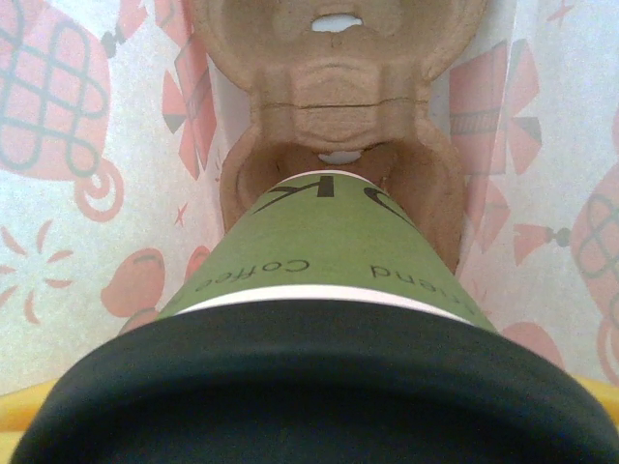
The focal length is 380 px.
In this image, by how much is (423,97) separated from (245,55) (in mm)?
71

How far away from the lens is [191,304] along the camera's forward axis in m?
0.07

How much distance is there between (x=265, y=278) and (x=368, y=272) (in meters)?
0.02

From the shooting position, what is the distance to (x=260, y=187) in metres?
0.18

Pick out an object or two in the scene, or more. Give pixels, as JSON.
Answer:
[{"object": "brown cardboard carrier", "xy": [334, 97]}]

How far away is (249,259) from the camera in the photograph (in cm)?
7.4

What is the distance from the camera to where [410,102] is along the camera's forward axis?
0.484 feet

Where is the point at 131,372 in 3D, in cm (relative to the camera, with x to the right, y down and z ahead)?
(-2.3, 1.9, 5.1)

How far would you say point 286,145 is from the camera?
16.4 cm

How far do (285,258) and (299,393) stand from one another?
0.085 ft

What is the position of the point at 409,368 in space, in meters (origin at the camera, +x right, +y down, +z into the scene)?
(0.013, 0.017, 0.048)

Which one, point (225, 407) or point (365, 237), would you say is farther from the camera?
point (365, 237)

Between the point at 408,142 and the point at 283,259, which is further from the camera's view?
the point at 408,142

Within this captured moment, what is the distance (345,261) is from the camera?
69 mm

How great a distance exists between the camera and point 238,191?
0.557 feet

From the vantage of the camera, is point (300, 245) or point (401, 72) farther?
point (401, 72)

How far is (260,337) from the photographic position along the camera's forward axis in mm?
50
